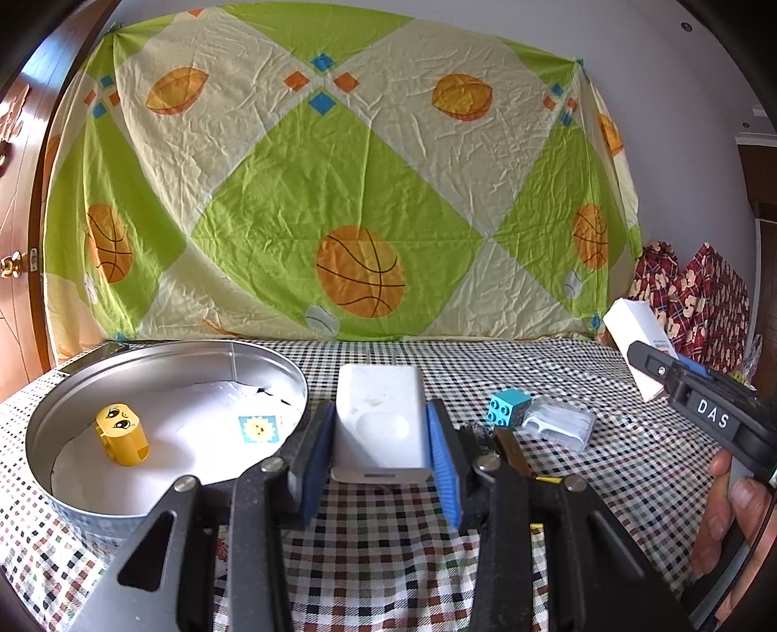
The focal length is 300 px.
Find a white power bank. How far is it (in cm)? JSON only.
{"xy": [381, 433], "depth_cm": 10.6}
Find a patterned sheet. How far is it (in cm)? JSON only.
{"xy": [379, 560], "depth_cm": 14.0}
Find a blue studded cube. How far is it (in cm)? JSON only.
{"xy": [508, 404], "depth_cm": 28.2}
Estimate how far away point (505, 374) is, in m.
0.435
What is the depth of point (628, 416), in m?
0.283
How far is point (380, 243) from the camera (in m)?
0.485
